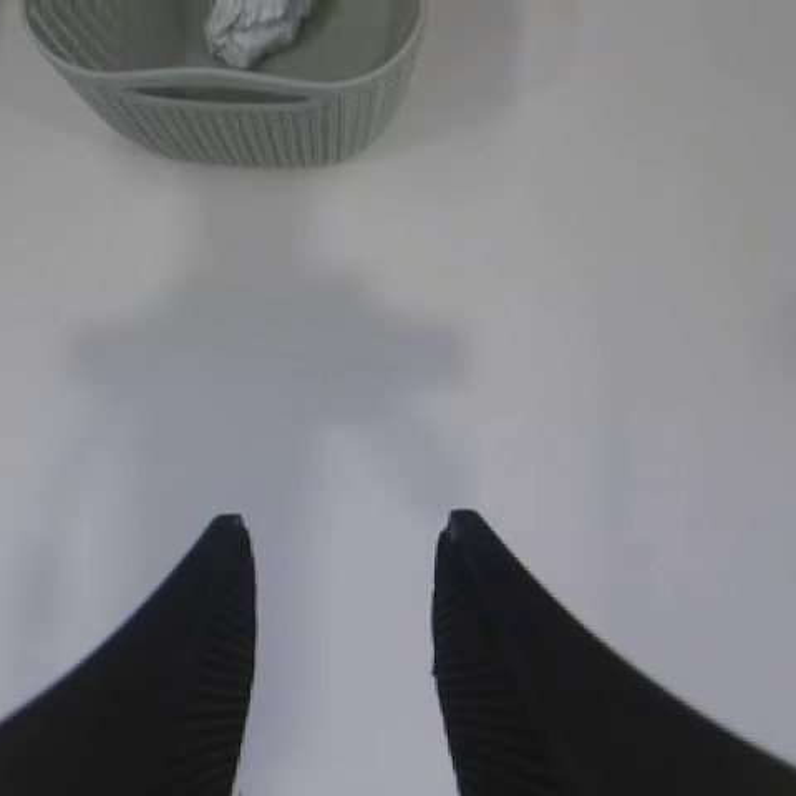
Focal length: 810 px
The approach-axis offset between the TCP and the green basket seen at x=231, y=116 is 22 centimeters.
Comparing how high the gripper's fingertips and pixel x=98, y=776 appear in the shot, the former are higher.
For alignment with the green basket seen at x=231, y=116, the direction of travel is left.
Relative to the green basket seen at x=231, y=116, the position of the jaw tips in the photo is lower.
